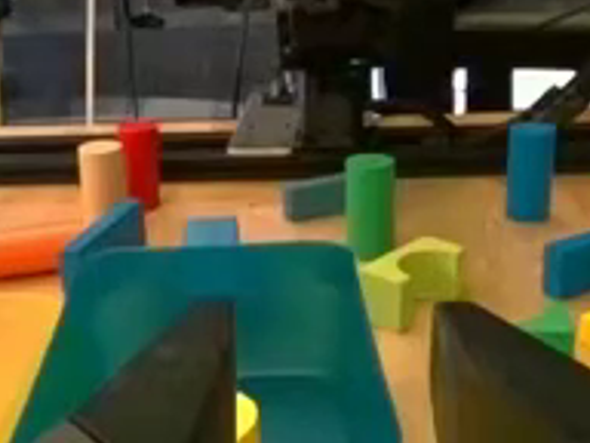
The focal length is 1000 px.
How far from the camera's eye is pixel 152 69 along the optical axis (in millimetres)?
3252

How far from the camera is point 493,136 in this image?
2.508 ft

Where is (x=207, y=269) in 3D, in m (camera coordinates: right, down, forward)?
(-0.043, 0.022, 0.475)

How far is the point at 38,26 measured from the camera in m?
3.213

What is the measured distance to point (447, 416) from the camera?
100 mm

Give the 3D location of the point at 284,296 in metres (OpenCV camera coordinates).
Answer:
(-0.006, 0.036, 0.480)

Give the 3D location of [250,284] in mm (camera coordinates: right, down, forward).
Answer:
(-22, 30, 478)

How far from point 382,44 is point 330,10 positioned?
0.049 metres

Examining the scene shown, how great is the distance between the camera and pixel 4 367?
430 millimetres

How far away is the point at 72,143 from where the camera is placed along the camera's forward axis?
2.733 feet

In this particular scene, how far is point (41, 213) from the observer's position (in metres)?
0.712

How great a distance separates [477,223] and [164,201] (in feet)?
0.732

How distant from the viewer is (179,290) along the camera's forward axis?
476 millimetres

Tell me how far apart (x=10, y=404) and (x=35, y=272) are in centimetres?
18.0

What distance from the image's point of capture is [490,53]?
3.315 ft
